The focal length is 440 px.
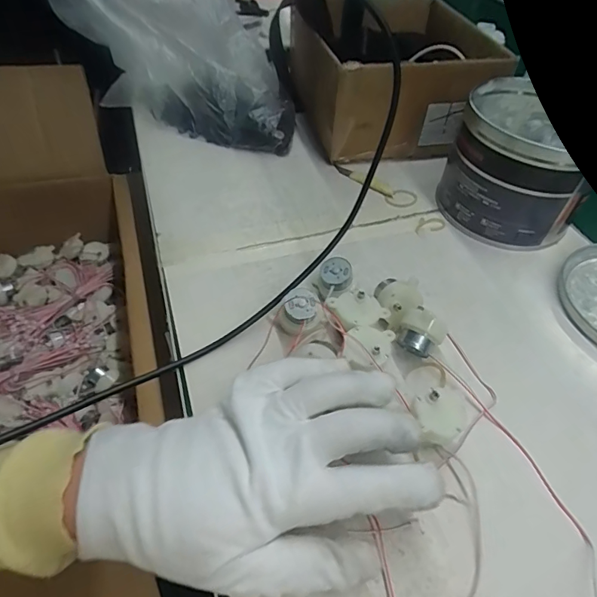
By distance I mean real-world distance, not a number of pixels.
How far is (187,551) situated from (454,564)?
0.140 metres

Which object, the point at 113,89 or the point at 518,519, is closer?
the point at 518,519

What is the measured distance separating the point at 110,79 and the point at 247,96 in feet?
0.594

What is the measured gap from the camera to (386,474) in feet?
0.719

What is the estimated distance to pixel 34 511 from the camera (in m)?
0.206

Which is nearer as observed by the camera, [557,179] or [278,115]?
[557,179]

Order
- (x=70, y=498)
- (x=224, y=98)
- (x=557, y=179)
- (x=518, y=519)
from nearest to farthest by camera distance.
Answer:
(x=70, y=498) < (x=518, y=519) < (x=557, y=179) < (x=224, y=98)

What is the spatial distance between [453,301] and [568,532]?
0.170 m

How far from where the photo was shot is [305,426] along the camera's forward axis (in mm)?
231

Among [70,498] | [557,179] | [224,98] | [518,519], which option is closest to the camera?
[70,498]

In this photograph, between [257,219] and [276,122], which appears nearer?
[257,219]

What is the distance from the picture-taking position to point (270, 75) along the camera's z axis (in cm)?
49.8

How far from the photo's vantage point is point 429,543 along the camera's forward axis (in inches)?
9.49

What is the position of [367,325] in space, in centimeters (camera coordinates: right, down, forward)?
(4.8, 1.9, 30.2)

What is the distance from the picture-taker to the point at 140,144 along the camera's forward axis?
491 mm

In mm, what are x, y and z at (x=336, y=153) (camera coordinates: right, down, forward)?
(40, -153, 454)

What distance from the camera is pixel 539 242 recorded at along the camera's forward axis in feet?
1.272

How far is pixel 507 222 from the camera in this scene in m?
0.375

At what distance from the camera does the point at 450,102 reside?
0.433 m

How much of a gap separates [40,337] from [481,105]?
1.745 feet

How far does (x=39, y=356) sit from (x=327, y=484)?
1.320 ft

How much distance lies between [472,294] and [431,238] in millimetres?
71

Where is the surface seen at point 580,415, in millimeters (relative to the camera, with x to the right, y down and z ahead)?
(194, 80, 297)
